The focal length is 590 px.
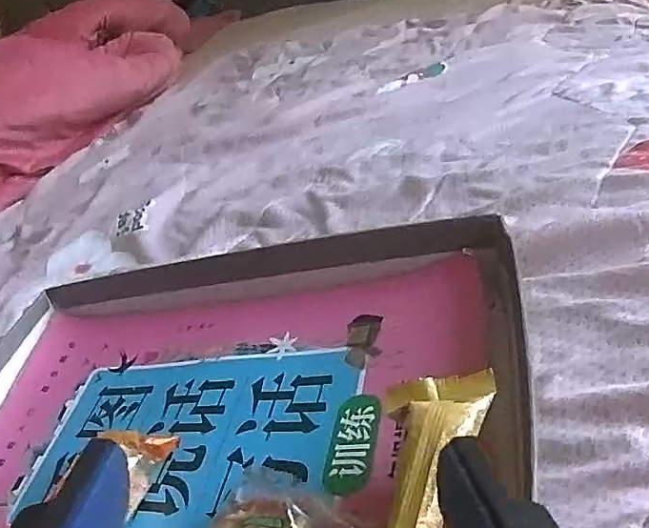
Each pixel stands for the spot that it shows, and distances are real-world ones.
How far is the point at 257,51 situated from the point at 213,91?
154 millimetres

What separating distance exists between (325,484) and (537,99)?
1.445 ft

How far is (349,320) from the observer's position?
11.54 inches

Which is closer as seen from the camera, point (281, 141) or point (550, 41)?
point (281, 141)

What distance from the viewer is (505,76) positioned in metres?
0.61

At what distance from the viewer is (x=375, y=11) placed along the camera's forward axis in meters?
1.34

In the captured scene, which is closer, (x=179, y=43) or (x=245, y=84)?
(x=245, y=84)

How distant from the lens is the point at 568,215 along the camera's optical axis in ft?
1.04

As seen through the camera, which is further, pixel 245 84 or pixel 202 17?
pixel 202 17

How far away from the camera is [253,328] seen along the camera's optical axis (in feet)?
1.03

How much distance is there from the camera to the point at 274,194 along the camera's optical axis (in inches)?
18.97

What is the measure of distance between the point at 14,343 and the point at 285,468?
0.22m

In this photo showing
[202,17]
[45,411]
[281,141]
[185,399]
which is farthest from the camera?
[202,17]

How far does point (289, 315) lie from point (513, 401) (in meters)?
0.14

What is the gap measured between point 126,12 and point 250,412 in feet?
3.98

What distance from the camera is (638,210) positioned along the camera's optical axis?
0.30m

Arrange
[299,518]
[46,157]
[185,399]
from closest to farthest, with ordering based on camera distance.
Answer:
[299,518] → [185,399] → [46,157]

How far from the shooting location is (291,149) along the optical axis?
56.4cm

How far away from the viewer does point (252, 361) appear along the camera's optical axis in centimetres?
29.0

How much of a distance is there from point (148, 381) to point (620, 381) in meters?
0.23

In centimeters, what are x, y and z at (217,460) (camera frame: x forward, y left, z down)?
(23.9, 4.5, 8.5)

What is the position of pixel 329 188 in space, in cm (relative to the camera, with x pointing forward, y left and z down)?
(46.5, -0.4, -6.0)

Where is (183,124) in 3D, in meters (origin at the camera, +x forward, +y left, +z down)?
(0.761, 0.188, -0.190)
